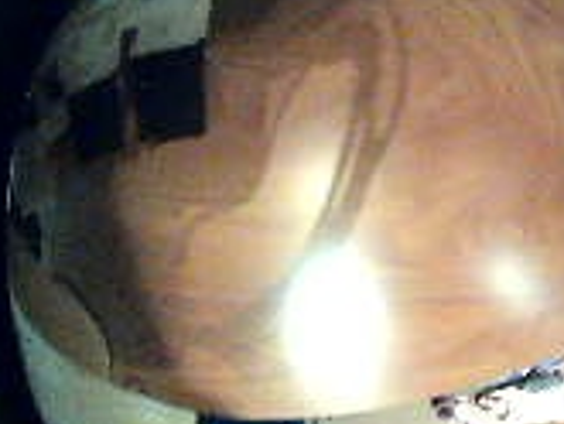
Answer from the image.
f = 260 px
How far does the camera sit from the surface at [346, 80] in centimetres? 11.1 centimetres
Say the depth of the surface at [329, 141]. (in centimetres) 12.0 centimetres
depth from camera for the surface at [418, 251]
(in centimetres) 13.1 centimetres
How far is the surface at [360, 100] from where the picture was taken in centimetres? 11.2 centimetres
